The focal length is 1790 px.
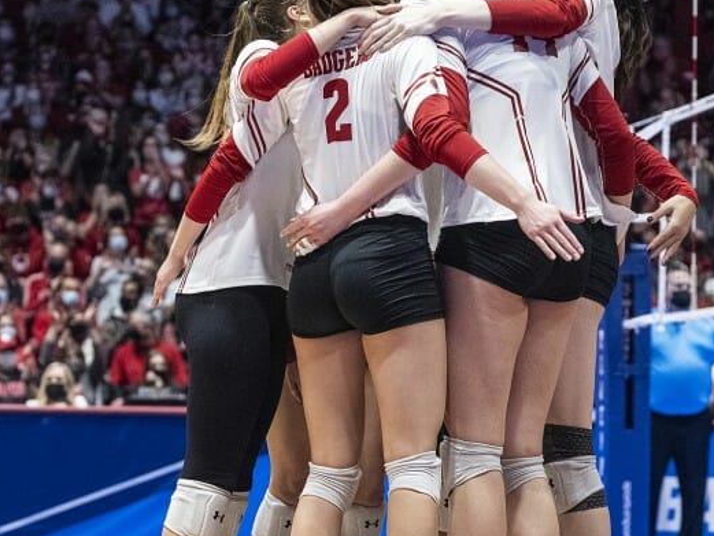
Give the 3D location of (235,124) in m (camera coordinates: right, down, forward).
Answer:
(-0.33, -0.39, 4.91)

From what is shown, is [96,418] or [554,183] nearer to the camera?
[554,183]

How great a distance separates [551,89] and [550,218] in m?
0.58

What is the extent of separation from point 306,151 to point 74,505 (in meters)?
6.51

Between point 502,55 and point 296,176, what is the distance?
26.8 inches

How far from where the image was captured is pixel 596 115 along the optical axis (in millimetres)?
5029

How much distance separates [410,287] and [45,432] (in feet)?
21.9

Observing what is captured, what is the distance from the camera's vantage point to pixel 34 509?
35.4ft

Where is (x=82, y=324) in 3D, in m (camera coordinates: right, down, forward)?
(-2.16, 0.44, 14.08)

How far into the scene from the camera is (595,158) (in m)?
5.17

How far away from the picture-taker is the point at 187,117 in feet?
62.5

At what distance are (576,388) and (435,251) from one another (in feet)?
2.09

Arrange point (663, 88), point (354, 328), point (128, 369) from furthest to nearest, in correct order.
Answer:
point (663, 88) → point (128, 369) → point (354, 328)

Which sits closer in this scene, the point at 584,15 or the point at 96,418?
the point at 584,15

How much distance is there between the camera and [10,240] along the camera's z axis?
16601mm

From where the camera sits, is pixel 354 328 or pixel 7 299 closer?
pixel 354 328

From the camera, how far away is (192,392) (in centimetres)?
488

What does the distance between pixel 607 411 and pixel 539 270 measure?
525cm

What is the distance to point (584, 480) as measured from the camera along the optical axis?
5.07 metres

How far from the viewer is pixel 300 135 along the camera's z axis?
477 centimetres

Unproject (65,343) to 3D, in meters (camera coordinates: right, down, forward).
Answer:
(-2.23, 0.58, 13.63)

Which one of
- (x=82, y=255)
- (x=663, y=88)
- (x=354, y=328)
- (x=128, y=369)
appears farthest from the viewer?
(x=663, y=88)

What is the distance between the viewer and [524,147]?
15.4 feet
